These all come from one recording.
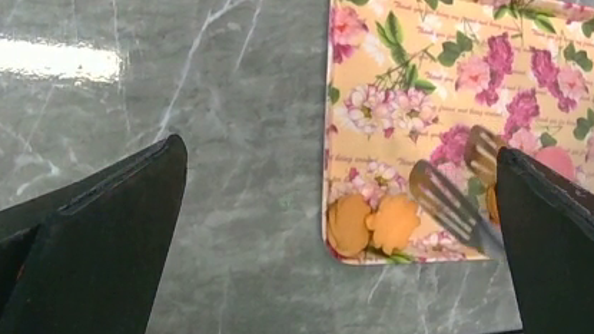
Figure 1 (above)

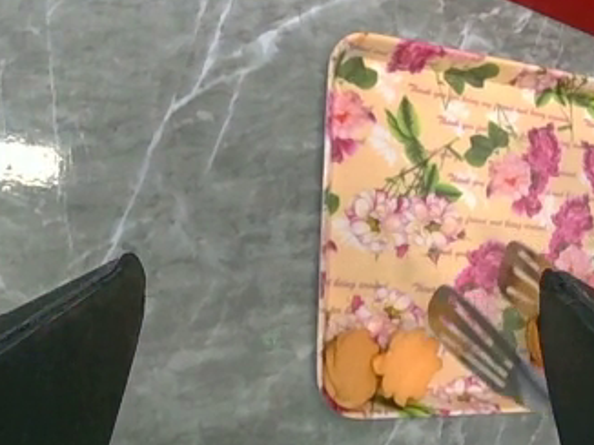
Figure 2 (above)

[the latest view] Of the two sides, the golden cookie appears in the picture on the right.
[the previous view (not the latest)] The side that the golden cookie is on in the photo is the right.
